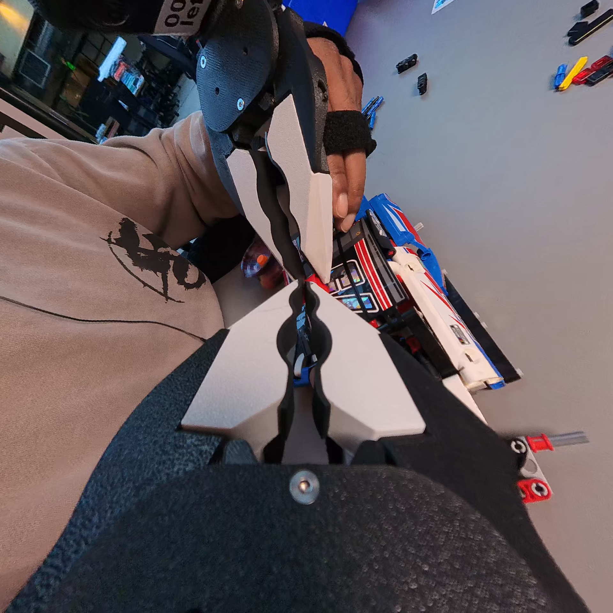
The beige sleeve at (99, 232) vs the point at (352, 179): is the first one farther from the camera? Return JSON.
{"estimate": true}
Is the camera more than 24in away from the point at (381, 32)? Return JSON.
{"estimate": false}
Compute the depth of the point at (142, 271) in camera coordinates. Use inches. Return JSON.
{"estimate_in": 12.4}
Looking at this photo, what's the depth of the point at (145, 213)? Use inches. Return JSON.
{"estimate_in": 13.8}
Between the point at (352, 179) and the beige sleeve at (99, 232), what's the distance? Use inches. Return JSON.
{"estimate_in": 12.0}
